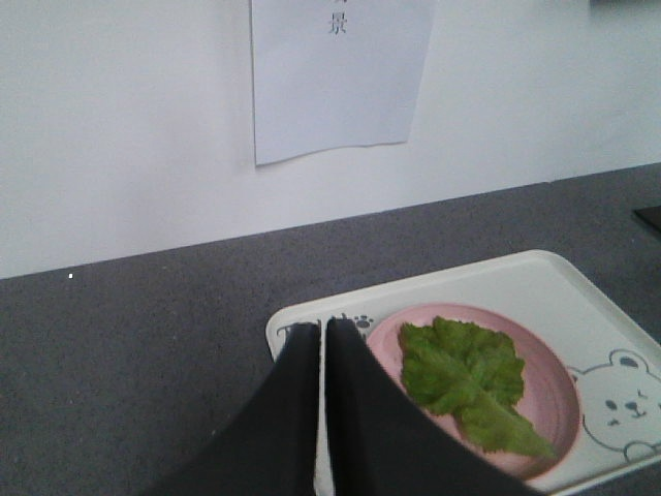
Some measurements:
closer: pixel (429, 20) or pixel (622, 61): pixel (429, 20)
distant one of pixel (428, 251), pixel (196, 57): pixel (428, 251)
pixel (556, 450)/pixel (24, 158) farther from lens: pixel (24, 158)
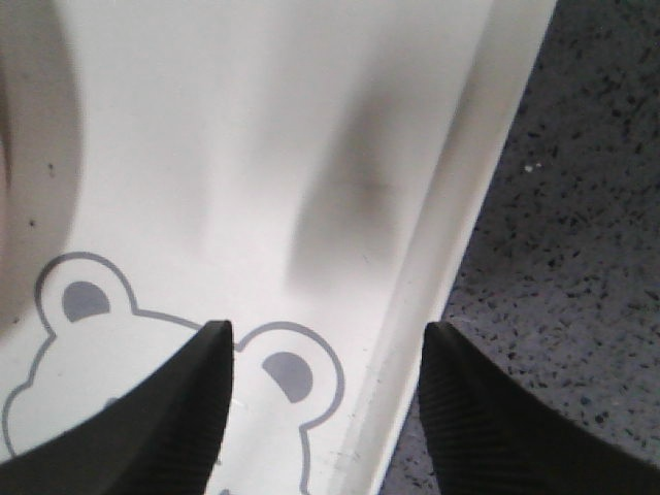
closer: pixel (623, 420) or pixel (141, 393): pixel (141, 393)
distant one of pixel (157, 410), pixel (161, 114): pixel (161, 114)
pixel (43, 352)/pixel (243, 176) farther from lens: pixel (43, 352)
